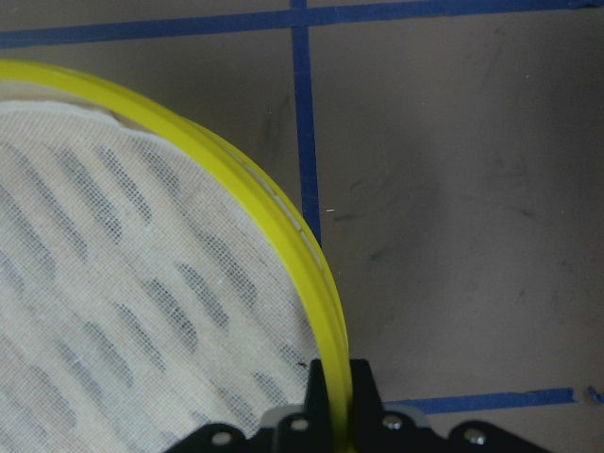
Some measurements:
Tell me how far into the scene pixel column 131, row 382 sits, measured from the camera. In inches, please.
6.6
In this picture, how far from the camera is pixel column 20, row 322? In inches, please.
6.5
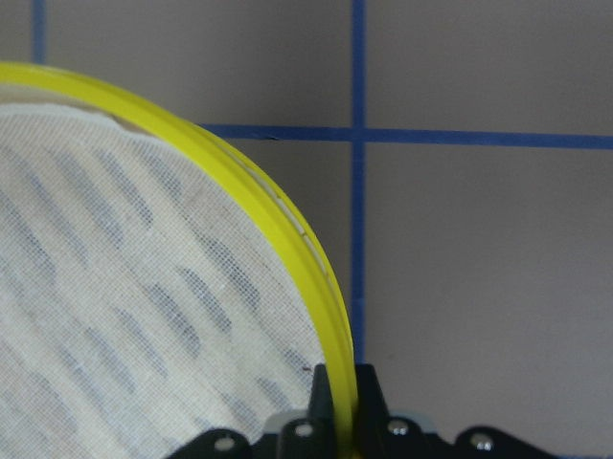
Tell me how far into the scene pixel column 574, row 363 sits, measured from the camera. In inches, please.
12.4
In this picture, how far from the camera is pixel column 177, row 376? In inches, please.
6.4
